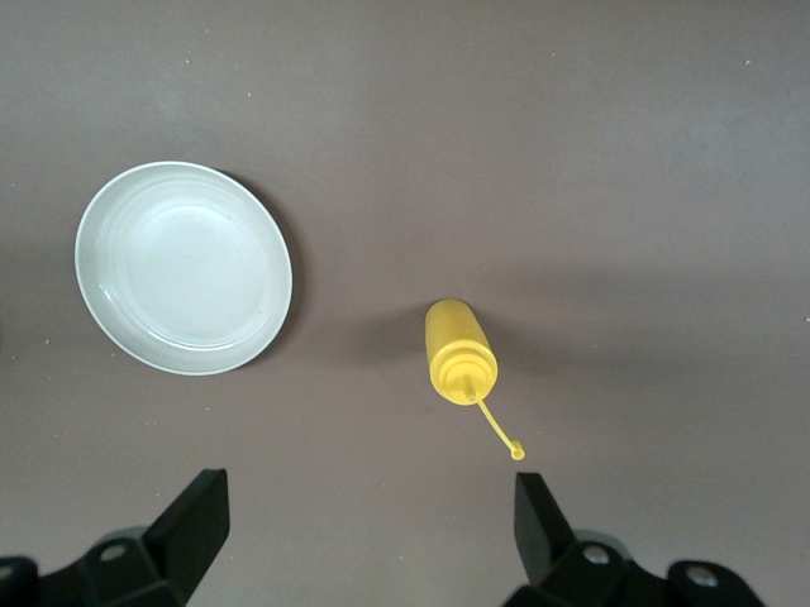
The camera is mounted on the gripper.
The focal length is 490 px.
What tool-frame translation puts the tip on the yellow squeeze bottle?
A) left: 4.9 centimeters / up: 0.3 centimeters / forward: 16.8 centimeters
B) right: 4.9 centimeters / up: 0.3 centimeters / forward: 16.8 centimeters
B) right: 4.9 centimeters / up: 0.3 centimeters / forward: 16.8 centimeters
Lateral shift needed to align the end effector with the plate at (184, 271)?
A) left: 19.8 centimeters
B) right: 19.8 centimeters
A) left: 19.8 centimeters
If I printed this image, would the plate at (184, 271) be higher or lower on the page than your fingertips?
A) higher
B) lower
A) higher
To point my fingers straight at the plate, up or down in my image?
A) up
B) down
A) up
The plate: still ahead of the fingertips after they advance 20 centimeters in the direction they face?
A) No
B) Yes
B) Yes
